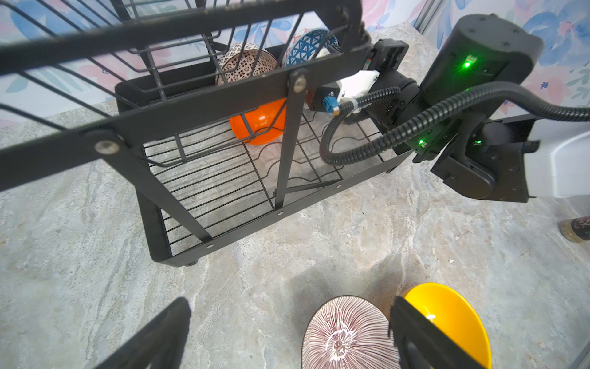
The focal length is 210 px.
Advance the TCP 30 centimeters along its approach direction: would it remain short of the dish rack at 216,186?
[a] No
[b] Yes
a

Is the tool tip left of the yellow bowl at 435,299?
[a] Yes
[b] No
a

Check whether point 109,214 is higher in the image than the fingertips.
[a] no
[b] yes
b

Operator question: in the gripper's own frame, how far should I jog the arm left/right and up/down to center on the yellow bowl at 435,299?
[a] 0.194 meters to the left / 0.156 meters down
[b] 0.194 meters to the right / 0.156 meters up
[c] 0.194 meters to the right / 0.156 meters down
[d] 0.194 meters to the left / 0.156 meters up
c

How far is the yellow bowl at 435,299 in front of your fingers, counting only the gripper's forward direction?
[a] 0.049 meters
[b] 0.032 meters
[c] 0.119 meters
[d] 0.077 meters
c

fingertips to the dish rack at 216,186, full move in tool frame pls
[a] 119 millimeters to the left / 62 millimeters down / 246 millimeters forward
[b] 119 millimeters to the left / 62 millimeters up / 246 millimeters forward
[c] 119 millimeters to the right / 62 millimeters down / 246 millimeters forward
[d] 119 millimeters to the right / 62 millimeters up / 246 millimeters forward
a

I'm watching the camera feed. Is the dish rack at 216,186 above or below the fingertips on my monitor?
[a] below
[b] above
b

